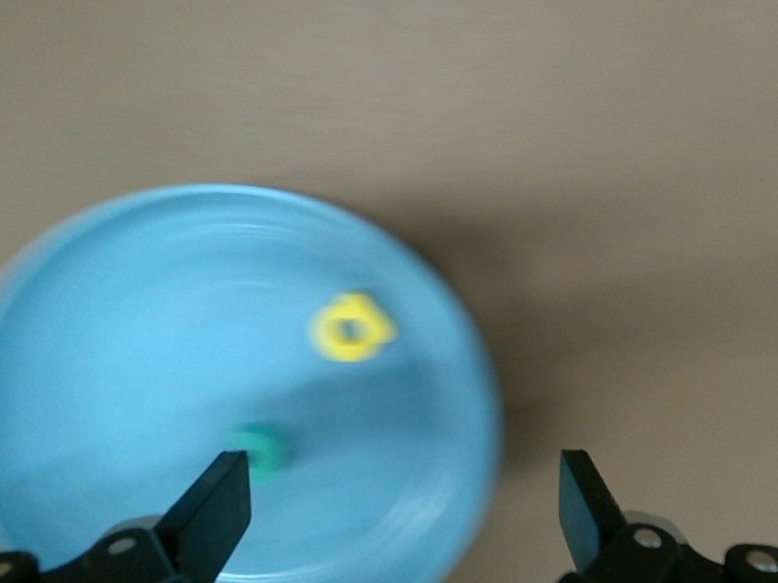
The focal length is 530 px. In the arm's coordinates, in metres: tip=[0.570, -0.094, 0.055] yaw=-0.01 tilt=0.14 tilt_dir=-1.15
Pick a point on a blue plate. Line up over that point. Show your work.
Blue plate: pixel (138, 339)
Going straight down, the gripper lands at: (406, 386)
Offset right in the picture ≈ -0.106 m
Offset up in the picture ≈ 0.024 m
Picture right, in the arm's axes = (cos(yaw), sin(yaw)) = (cos(-0.01), sin(-0.01)) = (1.000, -0.010)
Picture up, in the arm's axes = (-sin(yaw), cos(yaw)) = (0.010, 1.000)
Move = offset right × picture right + offset up × picture up = -0.106 × (1.000, -0.010) + 0.024 × (0.010, 1.000) = (-0.106, 0.025) m
New position = tip + move = (0.570, -0.094) + (-0.106, 0.025) = (0.464, -0.069) m
Distance to move = √((-0.106)² + 0.025²) = 0.109 m
Already lined up (within 0.02 m)? 0.109 ≥ 0.02, so no
